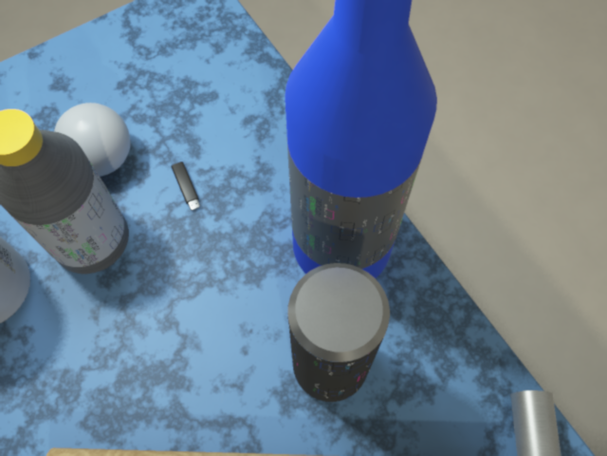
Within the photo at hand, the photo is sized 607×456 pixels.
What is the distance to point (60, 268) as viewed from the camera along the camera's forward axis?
47.5 cm

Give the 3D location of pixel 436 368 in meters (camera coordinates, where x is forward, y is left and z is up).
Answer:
(0.443, -0.094, -0.099)

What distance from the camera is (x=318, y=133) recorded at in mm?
295

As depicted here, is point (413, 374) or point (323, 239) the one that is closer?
point (323, 239)

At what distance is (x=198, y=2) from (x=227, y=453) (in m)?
0.401

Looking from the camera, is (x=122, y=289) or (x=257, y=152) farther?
(x=257, y=152)

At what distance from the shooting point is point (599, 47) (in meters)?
1.332

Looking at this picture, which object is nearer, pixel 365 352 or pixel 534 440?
pixel 365 352

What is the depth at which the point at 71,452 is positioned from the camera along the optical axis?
40.1 centimetres

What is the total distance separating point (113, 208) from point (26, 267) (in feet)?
0.274

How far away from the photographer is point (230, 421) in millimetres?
429

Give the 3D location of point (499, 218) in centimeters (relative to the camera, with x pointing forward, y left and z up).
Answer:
(116.8, -36.5, 1.9)

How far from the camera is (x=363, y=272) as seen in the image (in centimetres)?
33.3

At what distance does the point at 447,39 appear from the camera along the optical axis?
1.342m

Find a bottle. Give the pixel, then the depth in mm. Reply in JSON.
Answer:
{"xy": [58, 196], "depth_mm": 379}

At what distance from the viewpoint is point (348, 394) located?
1.365ft

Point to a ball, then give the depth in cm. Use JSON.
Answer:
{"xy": [97, 135], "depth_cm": 46.3}

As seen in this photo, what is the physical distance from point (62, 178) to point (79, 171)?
0.042 feet

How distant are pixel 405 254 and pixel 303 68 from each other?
0.222 m
